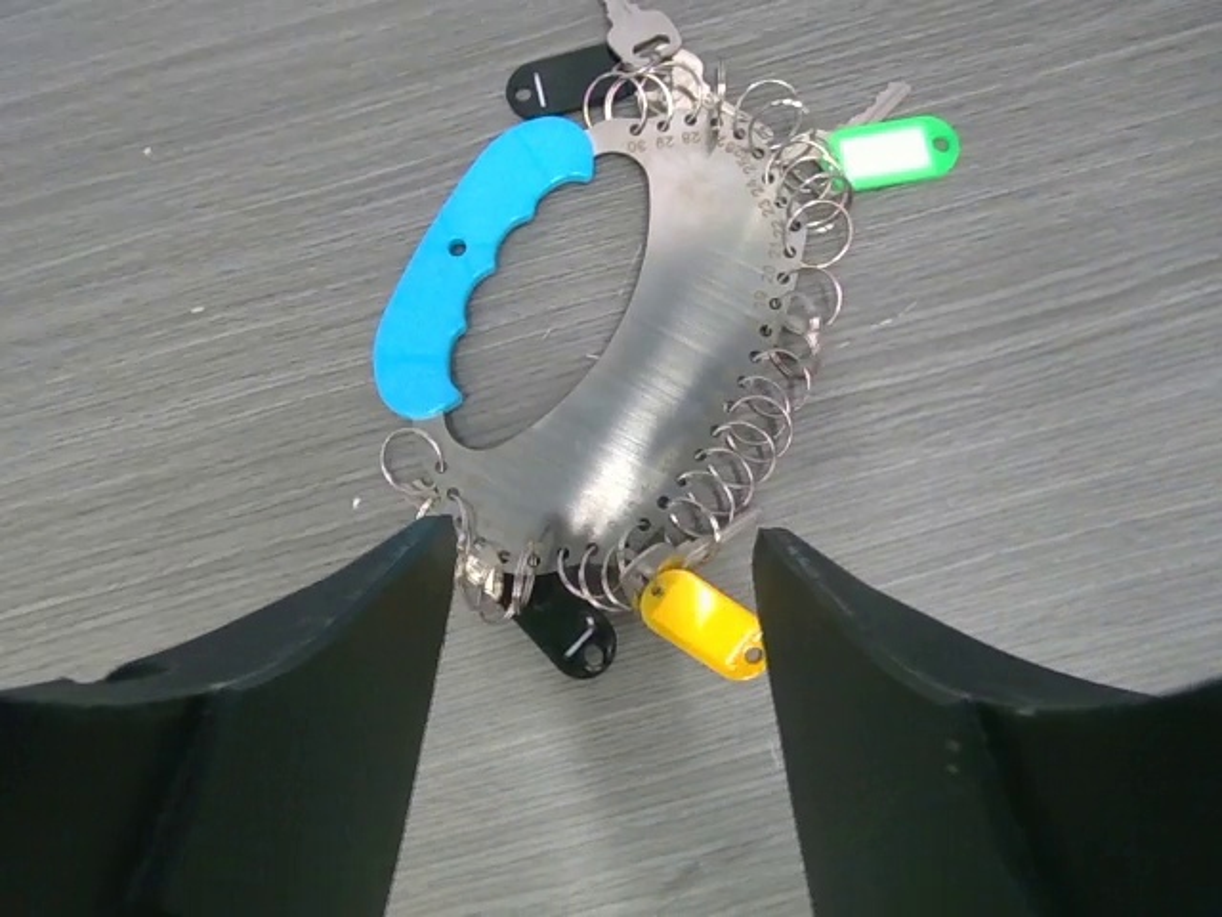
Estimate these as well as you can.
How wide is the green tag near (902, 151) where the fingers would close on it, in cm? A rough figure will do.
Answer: 2 centimetres.
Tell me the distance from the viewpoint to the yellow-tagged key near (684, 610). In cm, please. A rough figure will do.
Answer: 23 centimetres.
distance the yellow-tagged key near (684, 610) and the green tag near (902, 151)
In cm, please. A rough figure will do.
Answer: 17 centimetres.
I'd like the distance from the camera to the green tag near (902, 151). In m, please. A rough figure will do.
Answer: 0.25 metres.
